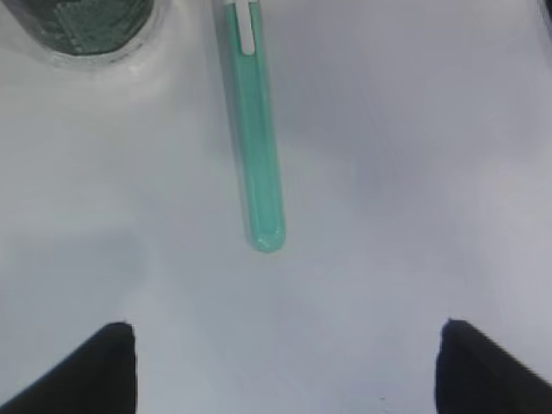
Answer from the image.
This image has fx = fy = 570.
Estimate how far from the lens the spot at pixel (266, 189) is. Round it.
0.26m

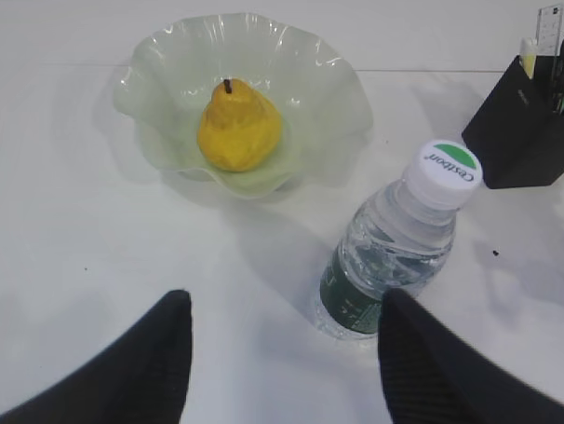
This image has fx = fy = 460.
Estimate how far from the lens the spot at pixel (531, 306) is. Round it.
0.39m

